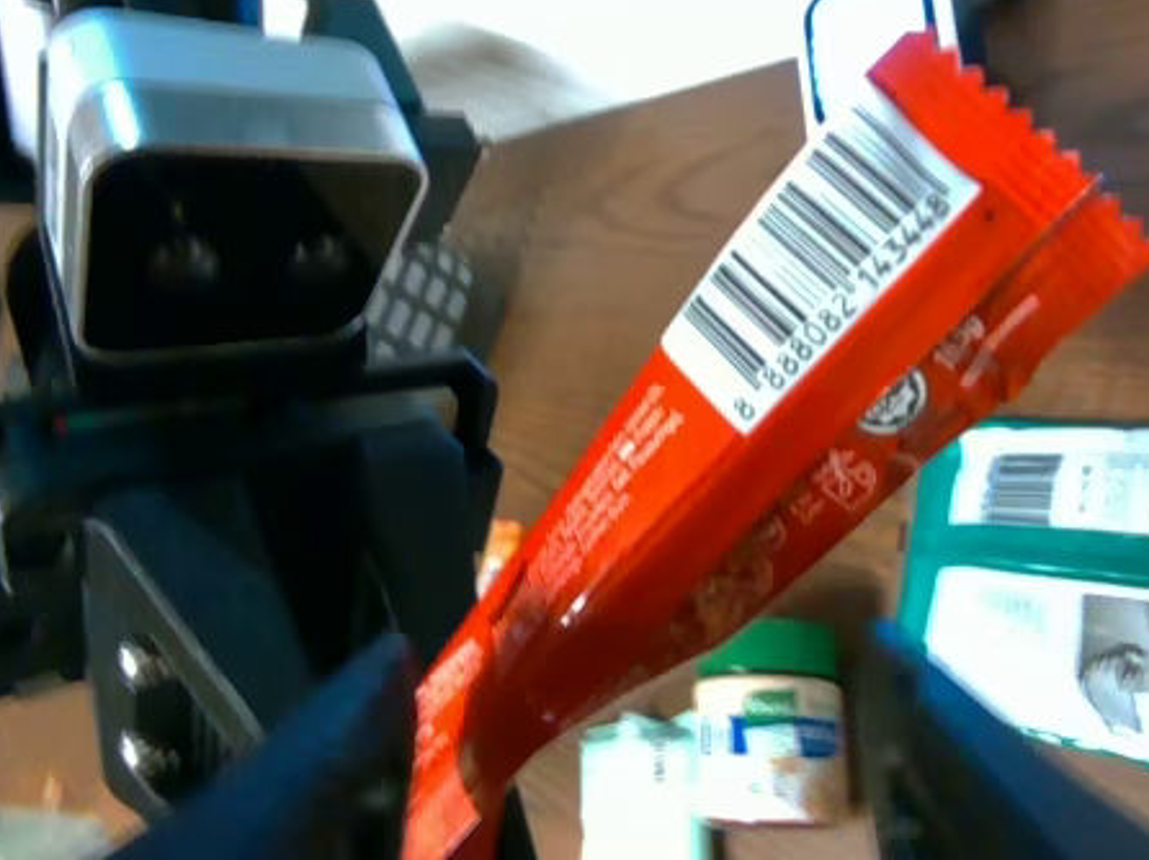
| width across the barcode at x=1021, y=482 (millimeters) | 28 |
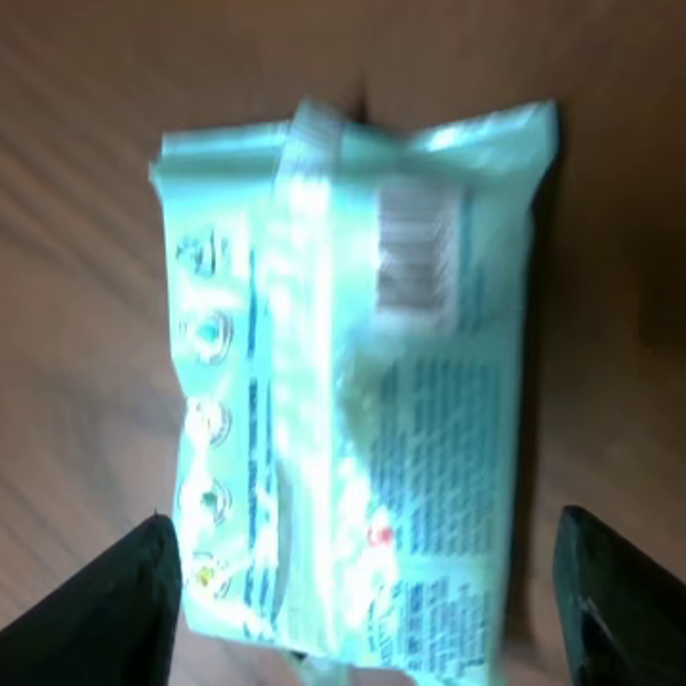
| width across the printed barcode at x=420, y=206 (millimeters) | 14 |
